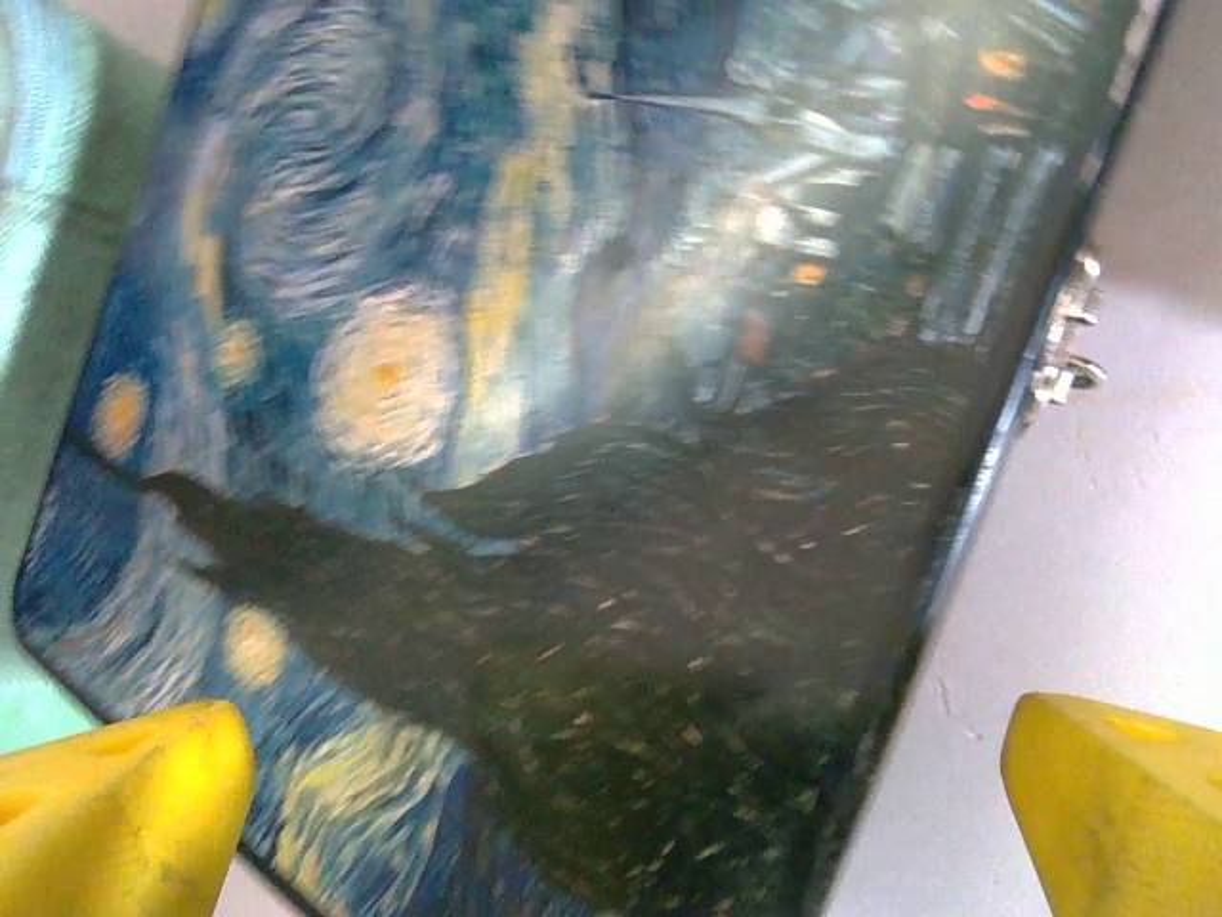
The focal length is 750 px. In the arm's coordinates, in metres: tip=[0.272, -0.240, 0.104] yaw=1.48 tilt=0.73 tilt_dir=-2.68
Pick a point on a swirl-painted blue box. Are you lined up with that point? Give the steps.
Swirl-painted blue box: at (558, 371)
Where the gripper would land if it went straight down: (643, 728)
Error right in the image ≈ -0.012 m
Error up in the image ≈ 0.049 m
Image right, in the arm's axes = (cos(yaw), sin(yaw)) = (cos(1.48), sin(1.48)) = (0.091, 0.996)
Image up, in the arm's axes = (-sin(yaw), cos(yaw)) = (-0.996, 0.091)
Move = error right × image right + error up × image up = -0.012 × (0.091, 0.996) + 0.049 × (-0.996, 0.091) = (-0.050, -0.007) m
Goal = tip + move = (0.272, -0.240) + (-0.050, -0.007) = (0.222, -0.247) m
Length of the move = √((-0.050)² + (-0.007)²) = 0.050 m
Lined up (within 0.02 m)? 0.050 ≥ 0.02, so no
